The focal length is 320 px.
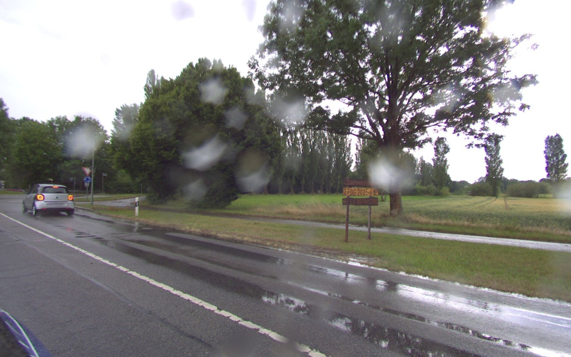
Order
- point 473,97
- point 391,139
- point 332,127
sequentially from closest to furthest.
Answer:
point 473,97, point 391,139, point 332,127

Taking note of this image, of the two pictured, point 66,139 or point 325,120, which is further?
point 66,139

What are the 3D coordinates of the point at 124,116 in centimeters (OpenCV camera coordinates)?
(-1332, -497, 2592)

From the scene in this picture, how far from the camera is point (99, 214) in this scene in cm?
1718

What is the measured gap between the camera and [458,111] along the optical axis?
12914 millimetres

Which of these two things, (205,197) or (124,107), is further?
(124,107)

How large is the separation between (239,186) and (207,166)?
267cm

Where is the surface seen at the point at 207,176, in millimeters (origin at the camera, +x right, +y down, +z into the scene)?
(-5282, -139, 21311)

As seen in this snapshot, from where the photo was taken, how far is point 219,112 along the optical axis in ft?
63.1

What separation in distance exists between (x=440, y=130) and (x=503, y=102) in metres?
3.46

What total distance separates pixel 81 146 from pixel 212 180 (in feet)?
158

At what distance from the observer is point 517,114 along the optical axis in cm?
1443

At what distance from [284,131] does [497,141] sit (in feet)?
34.1

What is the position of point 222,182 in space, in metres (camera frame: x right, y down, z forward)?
(-4.07, 0.22, 20.44)

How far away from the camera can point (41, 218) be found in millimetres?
14100

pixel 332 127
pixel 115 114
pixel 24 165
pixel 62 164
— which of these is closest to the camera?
pixel 332 127

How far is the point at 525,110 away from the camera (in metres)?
14.8

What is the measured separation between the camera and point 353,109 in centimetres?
1985

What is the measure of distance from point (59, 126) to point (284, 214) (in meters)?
60.6

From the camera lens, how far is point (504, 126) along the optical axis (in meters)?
14.1

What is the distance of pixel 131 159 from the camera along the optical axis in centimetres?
2563

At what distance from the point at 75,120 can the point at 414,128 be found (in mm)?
70203

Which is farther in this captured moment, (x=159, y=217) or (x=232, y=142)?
(x=232, y=142)
